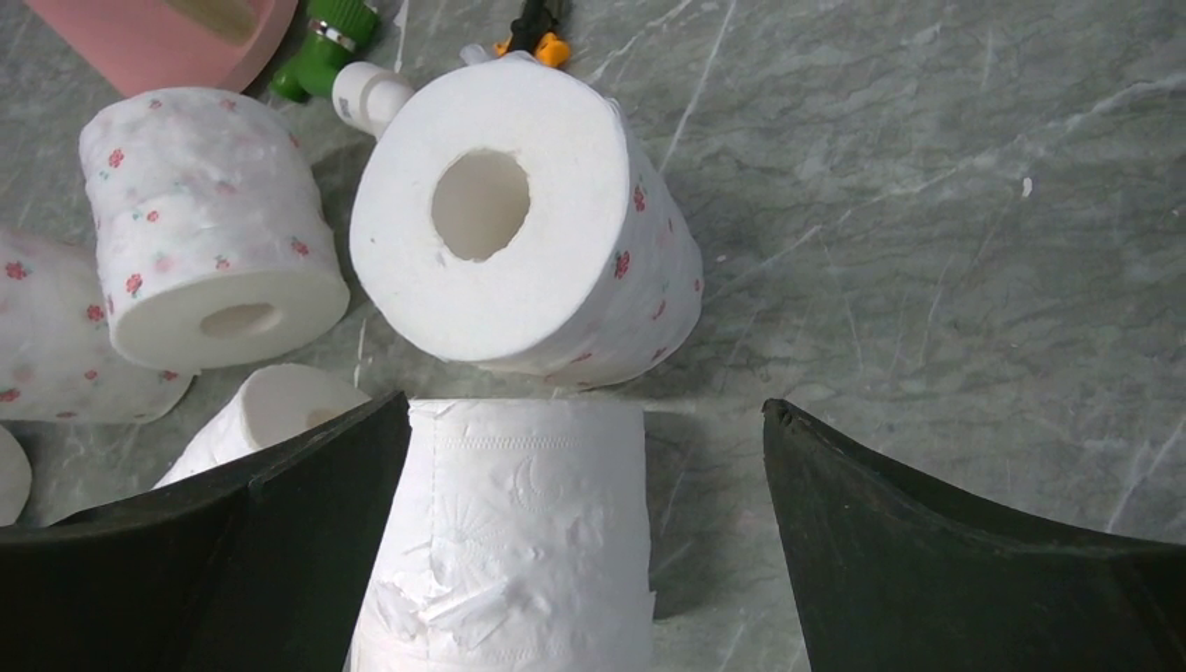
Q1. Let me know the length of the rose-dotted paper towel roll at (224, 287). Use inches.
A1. Approximately 6.0 inches.

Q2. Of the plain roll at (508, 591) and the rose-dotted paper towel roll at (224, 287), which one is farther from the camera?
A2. The rose-dotted paper towel roll.

